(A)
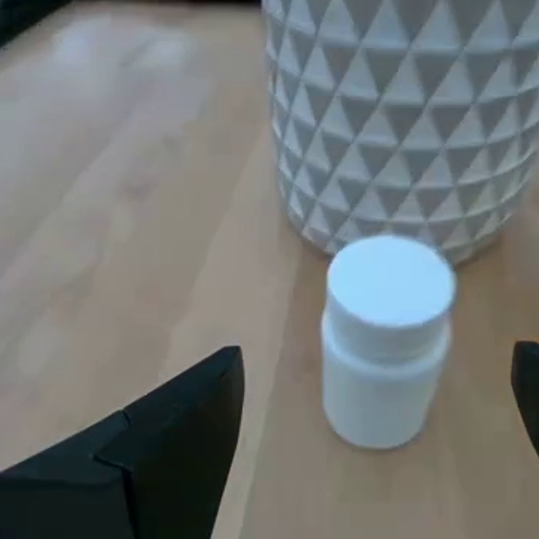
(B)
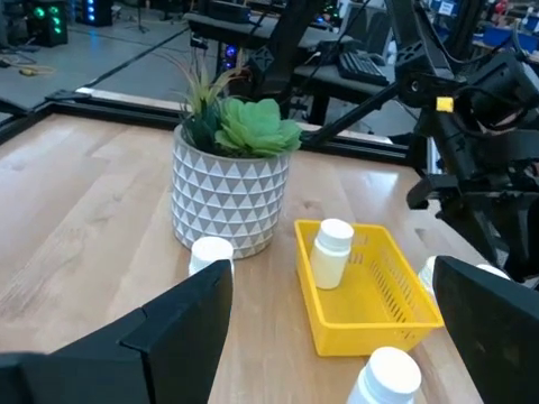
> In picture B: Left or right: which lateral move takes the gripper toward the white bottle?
right
